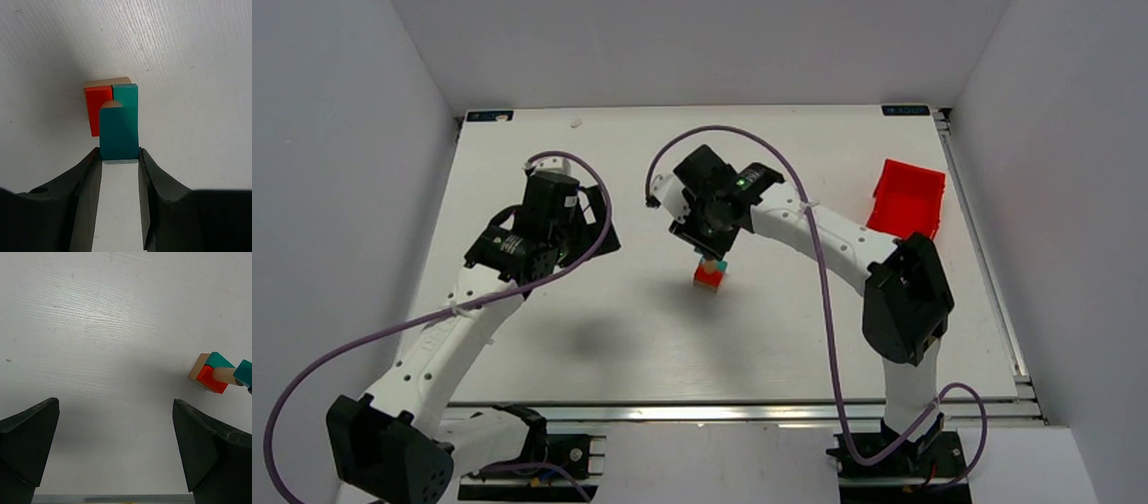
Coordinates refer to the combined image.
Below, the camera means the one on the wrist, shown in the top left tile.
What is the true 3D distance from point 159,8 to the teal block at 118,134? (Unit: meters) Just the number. 0.148
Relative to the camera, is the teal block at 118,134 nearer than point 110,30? Yes.
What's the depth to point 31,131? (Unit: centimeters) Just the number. 24.5
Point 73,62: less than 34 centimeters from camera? Yes.
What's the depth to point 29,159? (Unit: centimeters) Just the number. 26.1
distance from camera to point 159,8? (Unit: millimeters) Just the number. 206
